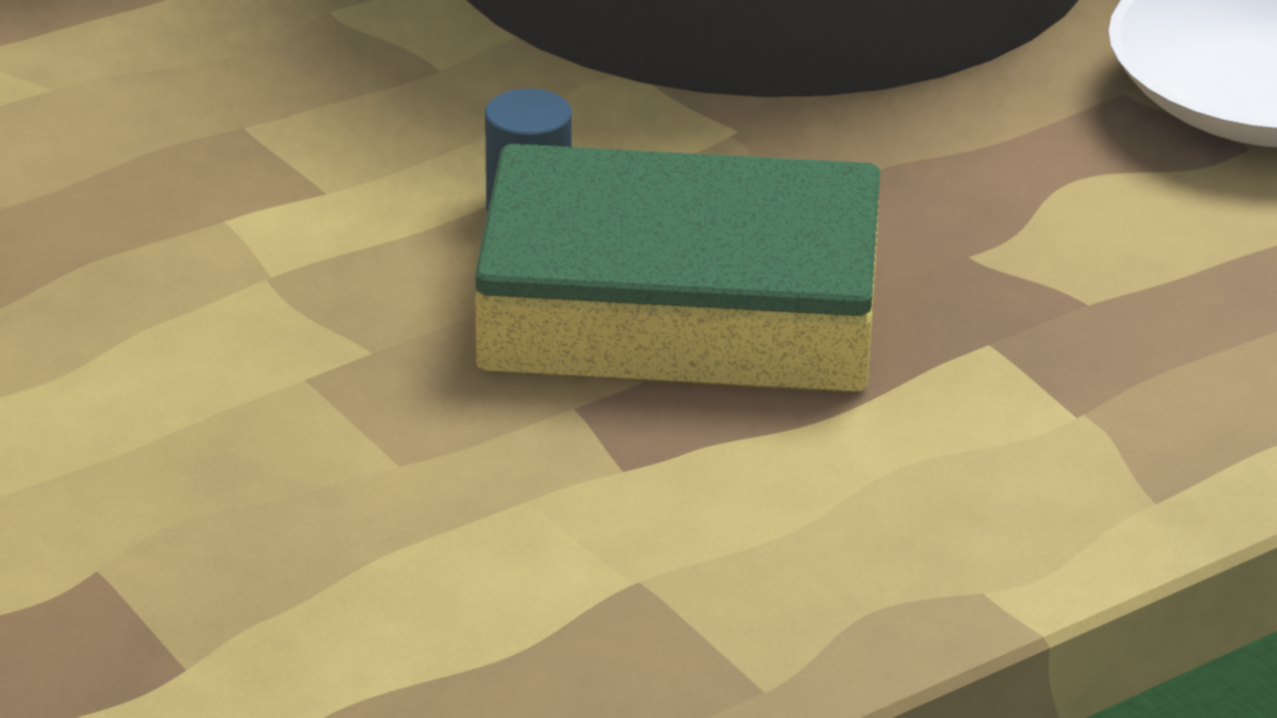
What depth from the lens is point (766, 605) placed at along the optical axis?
923 mm

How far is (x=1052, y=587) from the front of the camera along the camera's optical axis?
3.048 ft

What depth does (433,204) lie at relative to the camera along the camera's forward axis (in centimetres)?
105.9

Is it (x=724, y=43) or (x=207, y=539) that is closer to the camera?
(x=207, y=539)

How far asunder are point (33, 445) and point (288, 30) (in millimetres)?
202

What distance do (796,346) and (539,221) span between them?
7.1cm

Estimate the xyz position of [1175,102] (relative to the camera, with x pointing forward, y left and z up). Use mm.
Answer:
(1069, -140, 67)

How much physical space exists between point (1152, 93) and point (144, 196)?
0.265 meters

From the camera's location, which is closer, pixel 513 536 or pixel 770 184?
pixel 513 536

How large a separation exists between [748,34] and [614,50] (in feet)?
0.129

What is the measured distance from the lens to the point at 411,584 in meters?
0.928

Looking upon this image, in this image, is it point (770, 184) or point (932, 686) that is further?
point (770, 184)

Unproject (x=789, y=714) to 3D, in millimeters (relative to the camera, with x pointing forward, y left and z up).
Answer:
(891, -33, -78)

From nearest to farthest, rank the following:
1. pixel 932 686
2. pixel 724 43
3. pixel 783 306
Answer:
pixel 932 686 → pixel 783 306 → pixel 724 43

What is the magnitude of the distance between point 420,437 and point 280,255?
87 millimetres

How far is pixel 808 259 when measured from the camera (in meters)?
0.987

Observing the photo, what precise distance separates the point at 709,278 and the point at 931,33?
0.511 feet

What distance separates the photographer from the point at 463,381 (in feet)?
3.261

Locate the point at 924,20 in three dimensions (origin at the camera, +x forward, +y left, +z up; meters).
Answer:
(1.101, -0.077, 0.091)

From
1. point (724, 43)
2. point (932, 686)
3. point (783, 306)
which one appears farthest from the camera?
point (724, 43)

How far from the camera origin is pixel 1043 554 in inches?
36.98

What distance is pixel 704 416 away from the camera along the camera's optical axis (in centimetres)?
98.3

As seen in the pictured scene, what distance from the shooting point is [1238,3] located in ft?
3.705
